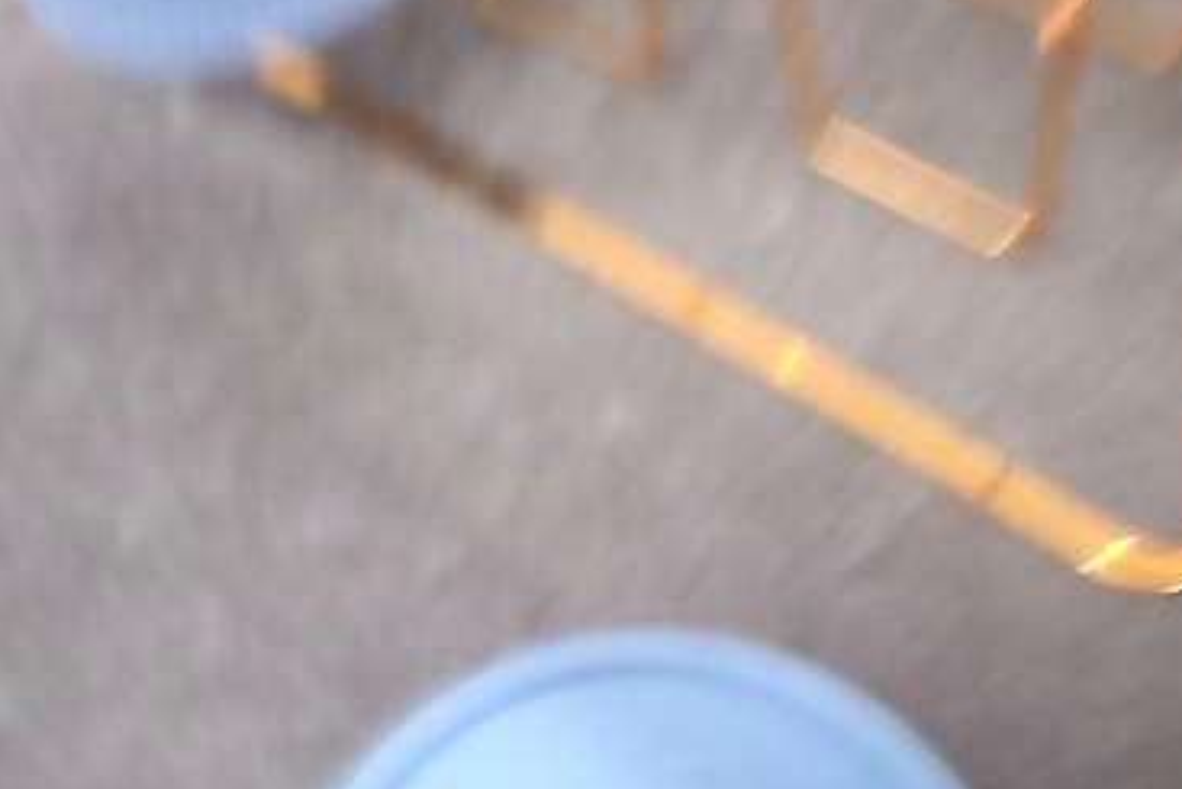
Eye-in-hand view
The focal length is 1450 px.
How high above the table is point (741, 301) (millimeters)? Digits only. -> 0
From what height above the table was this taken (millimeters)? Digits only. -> 212
